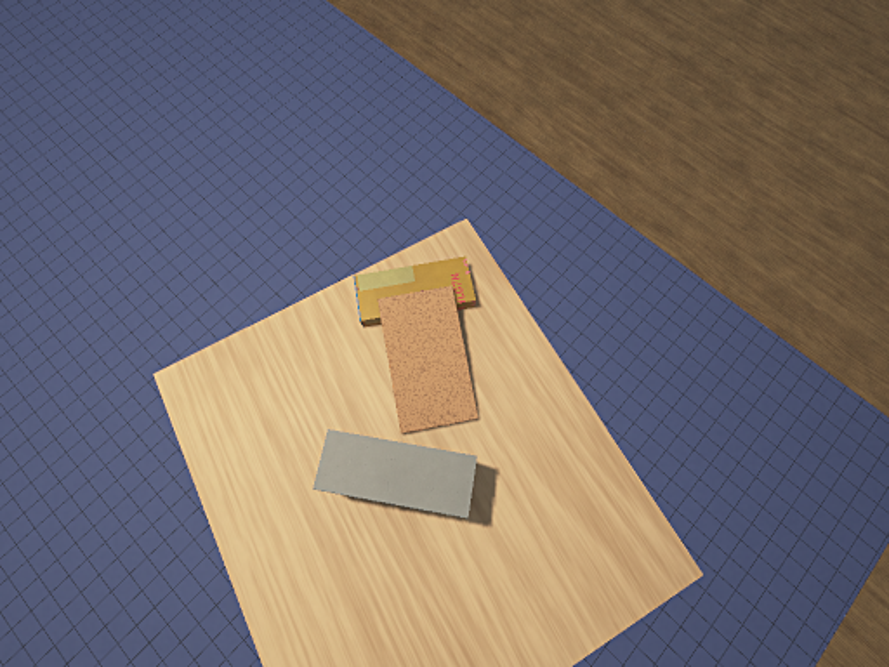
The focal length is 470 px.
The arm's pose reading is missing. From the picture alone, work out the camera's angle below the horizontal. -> 72 degrees
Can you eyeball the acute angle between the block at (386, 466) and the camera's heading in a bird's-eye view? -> 80 degrees
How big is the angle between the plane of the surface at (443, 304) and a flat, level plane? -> 10 degrees
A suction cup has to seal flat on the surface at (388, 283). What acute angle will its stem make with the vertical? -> 0 degrees
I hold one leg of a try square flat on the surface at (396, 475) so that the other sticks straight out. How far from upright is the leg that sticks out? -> 0 degrees
